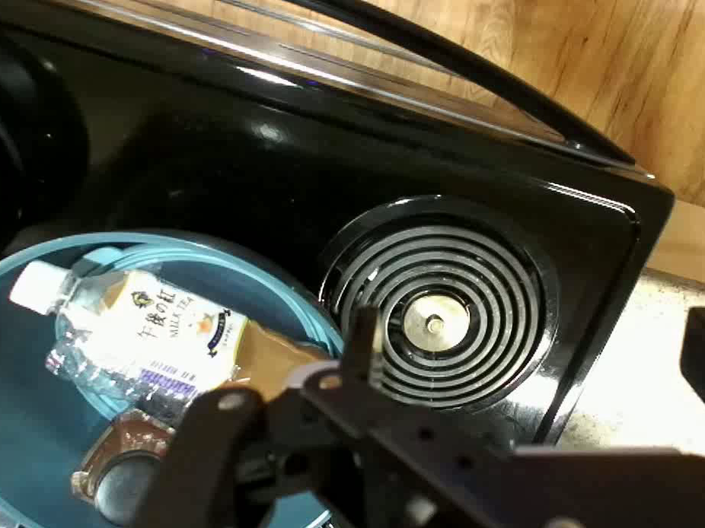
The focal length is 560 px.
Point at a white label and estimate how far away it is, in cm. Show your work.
Location: (172, 333)
Endpoints: (148, 384), (190, 293)
Apparent size = sqrt((190 - 148)^2 + (384 - 293)^2) = 100 px
True size ≈ 7.0 cm
Distance from the camera = focal length * true size / apparent size = 560 * 7.0 / 100 = 39.2 cm
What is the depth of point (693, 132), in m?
1.392
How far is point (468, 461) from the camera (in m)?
0.086
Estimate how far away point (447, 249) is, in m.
0.485
